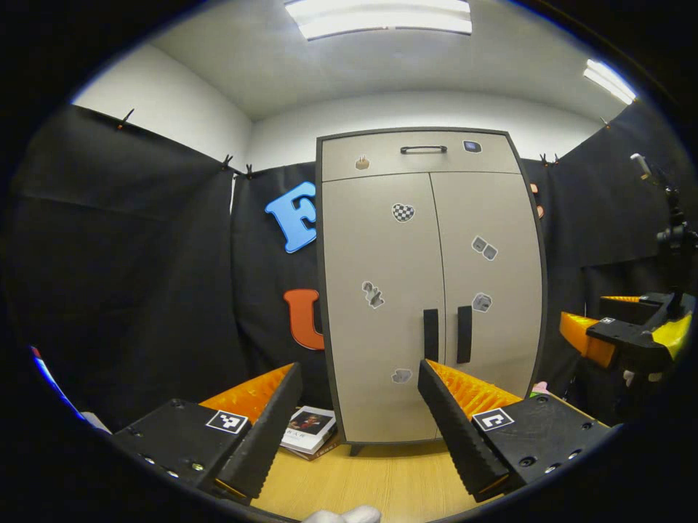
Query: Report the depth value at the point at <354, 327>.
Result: The distance from the camera to the point at <354, 327> is 47 cm.
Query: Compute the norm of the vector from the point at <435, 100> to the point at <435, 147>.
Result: The distance separating the point at <435, 100> and the point at <435, 147> is roughly 118 cm.
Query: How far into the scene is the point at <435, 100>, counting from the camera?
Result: The distance from the camera to the point at <435, 100> is 111 cm.
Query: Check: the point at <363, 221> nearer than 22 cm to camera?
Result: no
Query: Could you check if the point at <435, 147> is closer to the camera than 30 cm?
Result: no
